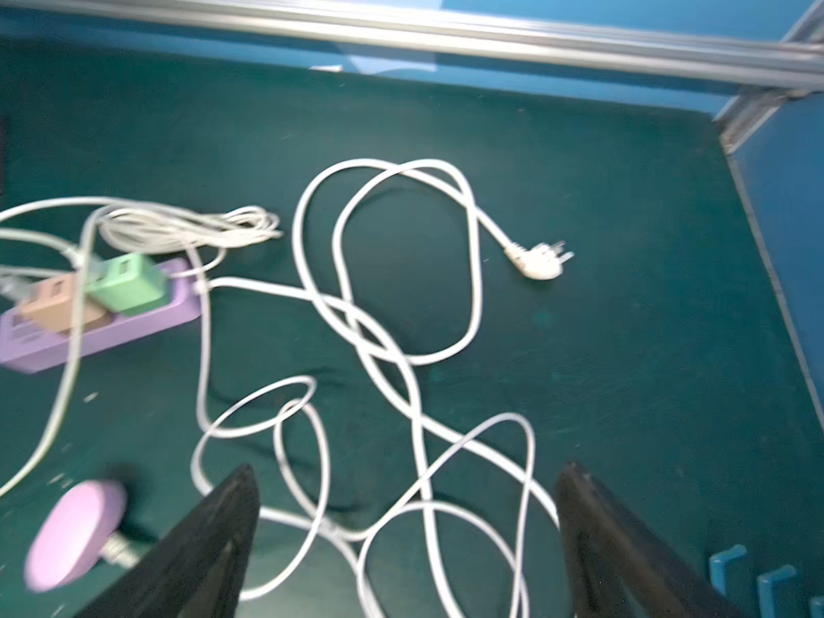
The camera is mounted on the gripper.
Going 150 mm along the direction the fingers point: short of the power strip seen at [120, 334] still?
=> Yes.
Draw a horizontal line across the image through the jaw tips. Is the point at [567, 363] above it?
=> Yes.
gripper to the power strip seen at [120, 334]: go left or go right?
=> Left.
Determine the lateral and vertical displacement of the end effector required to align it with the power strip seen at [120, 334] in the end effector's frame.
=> 261 mm to the left, 90 mm down.
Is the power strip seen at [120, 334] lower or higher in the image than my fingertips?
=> Higher.
